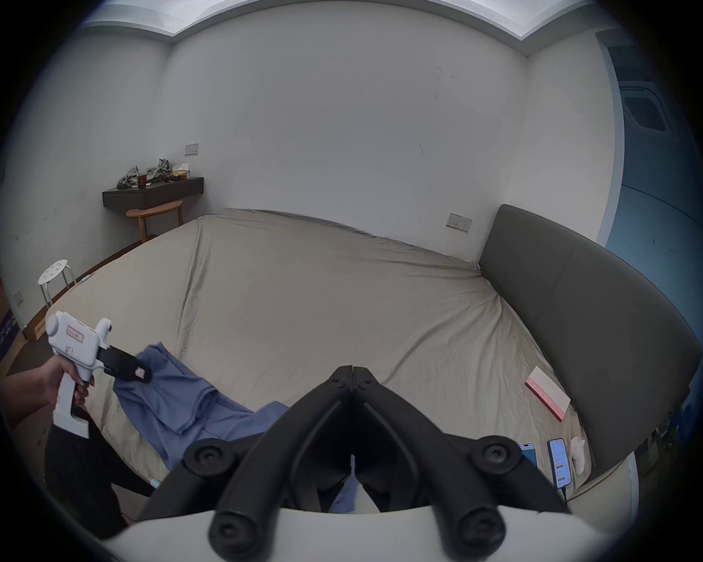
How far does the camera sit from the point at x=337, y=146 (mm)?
1155 mm.
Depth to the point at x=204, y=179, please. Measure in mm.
Looks like 1316 mm.
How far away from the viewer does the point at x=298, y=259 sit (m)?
Close to 0.877 m.
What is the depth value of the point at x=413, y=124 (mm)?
It's roughly 1027 mm from the lens.
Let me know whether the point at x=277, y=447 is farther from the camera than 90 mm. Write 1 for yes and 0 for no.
0
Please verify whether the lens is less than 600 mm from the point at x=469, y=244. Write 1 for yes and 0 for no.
0
